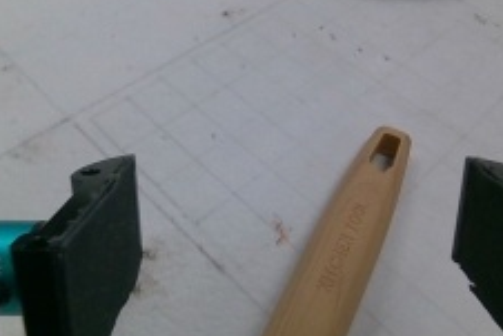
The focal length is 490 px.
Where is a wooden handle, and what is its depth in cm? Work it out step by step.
Location: (314, 312)
Endpoints: (305, 249), (368, 278)
Apparent span = sqrt((368 - 305)^2 + (278 - 249)^2) = 69 px
True span ≈ 2.2 cm
Distance = focal length * true span / apparent span = 490 * 2.2 / 69 = 15.6 cm
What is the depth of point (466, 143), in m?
0.216
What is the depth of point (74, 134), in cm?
20.5
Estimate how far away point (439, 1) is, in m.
0.287
